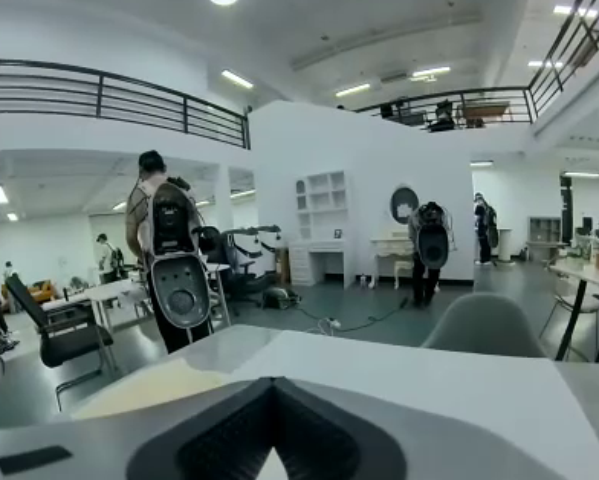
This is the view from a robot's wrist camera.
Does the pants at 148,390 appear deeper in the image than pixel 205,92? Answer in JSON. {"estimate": false}
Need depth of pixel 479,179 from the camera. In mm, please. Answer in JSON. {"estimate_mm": 4757}
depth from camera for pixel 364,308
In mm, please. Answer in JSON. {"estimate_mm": 2776}
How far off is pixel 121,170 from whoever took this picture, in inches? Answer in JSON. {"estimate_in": 132.7}
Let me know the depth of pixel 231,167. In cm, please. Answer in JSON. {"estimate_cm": 454.0}
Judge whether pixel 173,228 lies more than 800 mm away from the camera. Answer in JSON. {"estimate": true}
